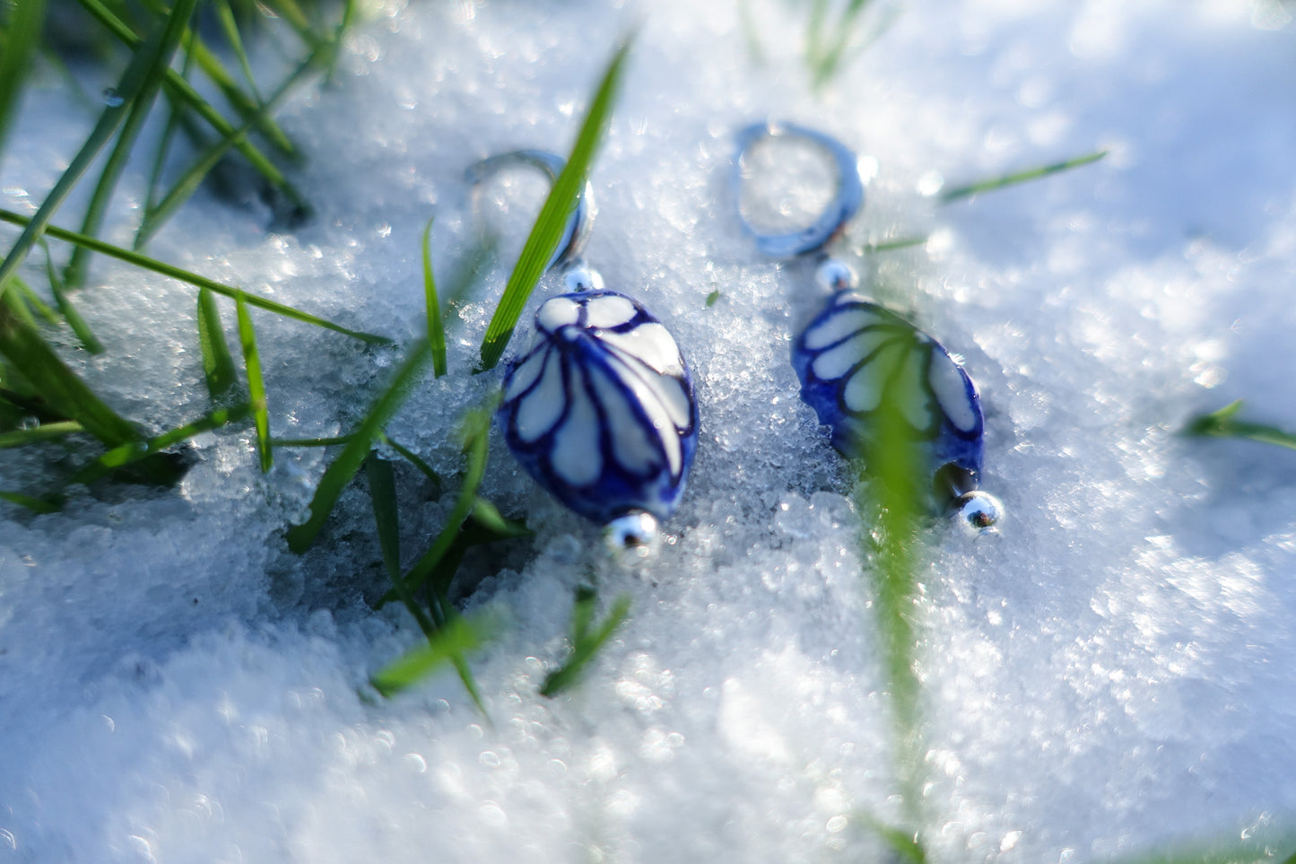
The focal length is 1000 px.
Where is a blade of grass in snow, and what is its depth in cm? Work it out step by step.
Position in the image: (552, 213)
Opposite edges: (482, 369), (628, 39)
Apparent size = sqrt((628 - 482)^2 + (369 - 39)^2) = 361 px
Real size: about 2.5 cm
Distance = focal length * real size / apparent size = 1000 * 2.5 / 361 = 6.9 cm
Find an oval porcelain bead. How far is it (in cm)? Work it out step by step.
Position in the image: (603, 407)
Opposite edges: (567, 293), (634, 509)
Apparent size = sqrt((634 - 567)^2 + (509 - 293)^2) = 226 px
Real size: about 1.5 cm
Distance = focal length * real size / apparent size = 1000 * 1.5 / 226 = 6.6 cm
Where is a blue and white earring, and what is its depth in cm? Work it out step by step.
Position in the image: (876, 349)
Opposite edges: (748, 127), (978, 532)
Apparent size = sqrt((978 - 748)^2 + (532 - 127)^2) = 466 px
Real size: about 3.5 cm
Distance = focal length * real size / apparent size = 1000 * 3.5 / 466 = 7.5 cm
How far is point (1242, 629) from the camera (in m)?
0.073
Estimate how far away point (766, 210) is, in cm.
9.7
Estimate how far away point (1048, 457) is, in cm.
8.0
